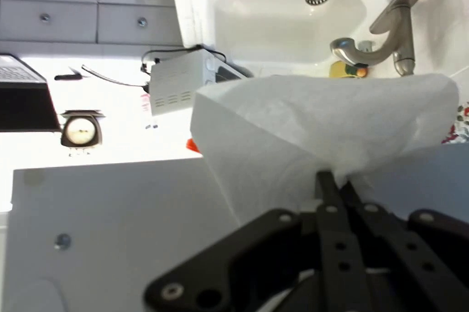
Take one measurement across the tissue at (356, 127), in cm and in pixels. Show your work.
Physical size ≈ 13.2 cm
Endpoints: (204, 159), (457, 106)
Apparent size = √((457 - 204)² + (159 - 106)²) = 258 px
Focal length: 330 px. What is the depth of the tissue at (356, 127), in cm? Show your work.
Distance = focal length · physical size / apparent size = 330 · 13.2 / 258 = 16.9 cm
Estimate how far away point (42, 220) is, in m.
0.174
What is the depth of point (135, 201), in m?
0.175
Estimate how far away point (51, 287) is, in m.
0.168
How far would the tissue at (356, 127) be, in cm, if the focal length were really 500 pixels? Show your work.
Distance = focal length · physical size / apparent size = 500 · 13.2 / 258 = 25.6 cm
